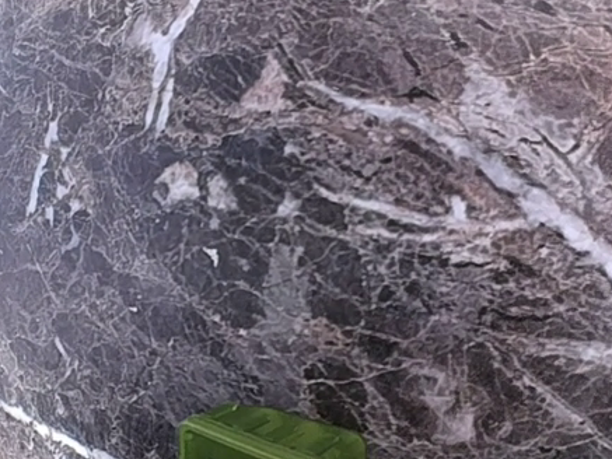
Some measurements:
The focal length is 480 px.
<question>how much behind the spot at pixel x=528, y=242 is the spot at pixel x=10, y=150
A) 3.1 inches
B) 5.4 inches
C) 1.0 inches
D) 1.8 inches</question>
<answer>A</answer>
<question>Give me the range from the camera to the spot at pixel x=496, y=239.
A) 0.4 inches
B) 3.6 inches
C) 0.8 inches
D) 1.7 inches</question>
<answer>B</answer>
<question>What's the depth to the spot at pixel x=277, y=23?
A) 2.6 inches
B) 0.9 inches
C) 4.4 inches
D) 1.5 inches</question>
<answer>C</answer>
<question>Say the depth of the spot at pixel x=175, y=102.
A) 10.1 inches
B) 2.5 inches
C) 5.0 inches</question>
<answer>C</answer>
